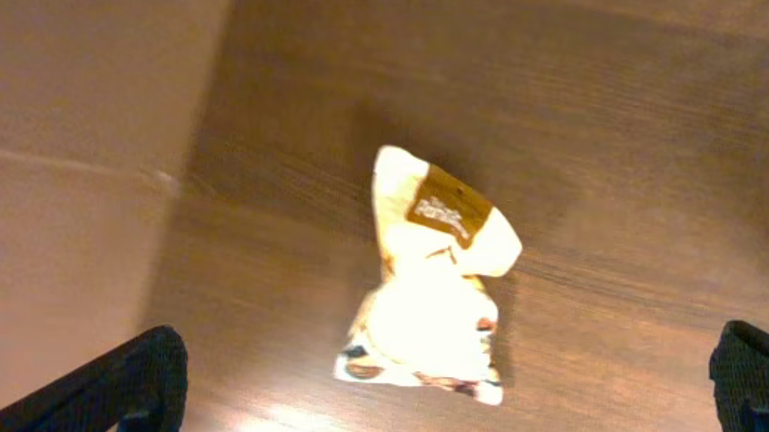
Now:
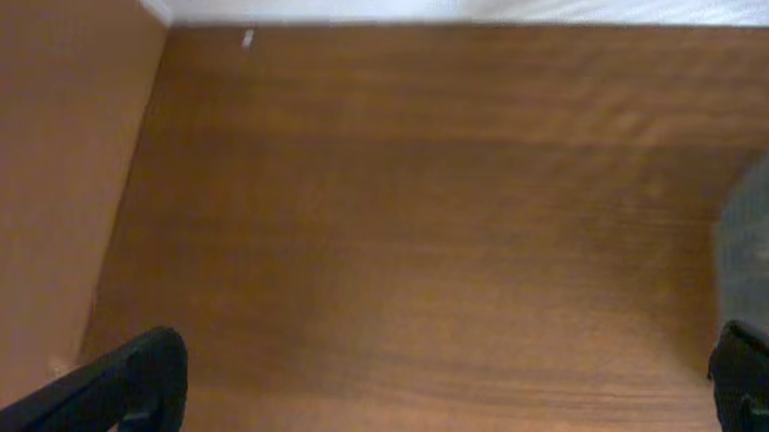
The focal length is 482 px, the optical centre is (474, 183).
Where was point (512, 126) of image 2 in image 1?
[648, 3]
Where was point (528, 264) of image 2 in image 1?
[639, 156]
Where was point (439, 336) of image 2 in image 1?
[533, 213]
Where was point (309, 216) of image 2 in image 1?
[414, 71]
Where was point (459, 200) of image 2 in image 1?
[575, 77]
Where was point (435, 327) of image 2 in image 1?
[529, 204]
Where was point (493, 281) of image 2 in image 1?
[598, 168]
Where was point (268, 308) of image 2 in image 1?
[363, 157]
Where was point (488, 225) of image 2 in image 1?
[603, 109]
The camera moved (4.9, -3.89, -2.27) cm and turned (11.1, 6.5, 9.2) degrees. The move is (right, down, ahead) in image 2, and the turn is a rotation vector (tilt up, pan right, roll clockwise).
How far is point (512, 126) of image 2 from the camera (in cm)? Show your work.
Match in image 1: (648, 3)
Lens distortion: small
With the camera's turn undone = (648, 3) rotated by (-11.1, -6.5, -9.2) degrees = (560, 88)
Parallax in x = 560 − 512 = 48 px
Pixels from centre = 560 − 474 = 86 px
Depth = (focal length × move right − pixels from centre × move ahead) ÷ parallax = (482 × 4.9 − 86 × (-2.27)) ÷ 48 = (2361.8 − (-195.22)) ÷ 48 = 2557.02 ÷ 48 = 53.3 cm
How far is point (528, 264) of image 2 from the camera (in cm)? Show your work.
Match in image 1: (639, 156)
Lens distortion: small
With the camera's turn undone = (639, 156) rotated by (-11.1, -6.5, -9.2) degrees = (582, 228)
Parallax in x = 582 − 528 = 54 px
Pixels from centre = 582 − 474 = 108 px
Depth = (focal length × move right − pixels from centre × move ahead) ÷ parallax = (482 × 4.9 − 108 × (-2.27)) ÷ 54 = (2361.8 − (-245.16)) ÷ 54 = 2606.96 ÷ 54 = 48.3 cm
